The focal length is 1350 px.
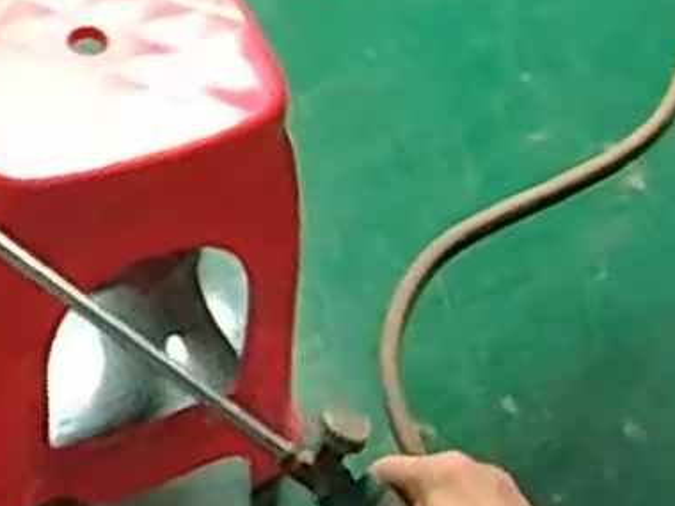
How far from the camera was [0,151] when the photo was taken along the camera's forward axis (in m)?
0.963

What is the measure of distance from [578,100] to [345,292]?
40.3cm

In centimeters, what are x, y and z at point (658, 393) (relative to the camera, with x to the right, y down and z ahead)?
(31.4, 13.8, 140.0)

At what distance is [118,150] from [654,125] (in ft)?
2.694

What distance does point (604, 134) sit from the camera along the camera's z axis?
1683 mm

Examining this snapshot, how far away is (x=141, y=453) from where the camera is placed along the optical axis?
3.744ft

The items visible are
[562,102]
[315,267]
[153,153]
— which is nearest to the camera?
[153,153]

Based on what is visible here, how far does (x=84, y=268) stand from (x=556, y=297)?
1.855 ft

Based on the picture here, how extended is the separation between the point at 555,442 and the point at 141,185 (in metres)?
0.547

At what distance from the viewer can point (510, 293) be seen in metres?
1.423

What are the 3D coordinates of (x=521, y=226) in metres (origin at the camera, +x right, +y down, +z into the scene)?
(0.191, -0.029, 1.453)

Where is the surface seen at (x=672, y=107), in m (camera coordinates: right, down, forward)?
(0.392, -0.174, 1.651)

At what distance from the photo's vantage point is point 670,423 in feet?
4.551

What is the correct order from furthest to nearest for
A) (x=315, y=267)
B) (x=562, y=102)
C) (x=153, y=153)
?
(x=562, y=102), (x=315, y=267), (x=153, y=153)

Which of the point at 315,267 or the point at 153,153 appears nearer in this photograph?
the point at 153,153

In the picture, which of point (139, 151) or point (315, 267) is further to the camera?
point (315, 267)

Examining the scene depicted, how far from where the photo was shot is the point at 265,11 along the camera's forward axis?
1.808 meters

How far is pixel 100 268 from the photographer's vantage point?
1057 mm

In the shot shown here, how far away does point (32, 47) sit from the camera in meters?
1.010

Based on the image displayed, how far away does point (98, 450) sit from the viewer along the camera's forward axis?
3.758 ft

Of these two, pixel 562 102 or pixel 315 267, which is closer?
pixel 315 267

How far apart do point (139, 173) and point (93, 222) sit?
5.6 cm

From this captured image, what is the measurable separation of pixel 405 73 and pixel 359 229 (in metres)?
0.191
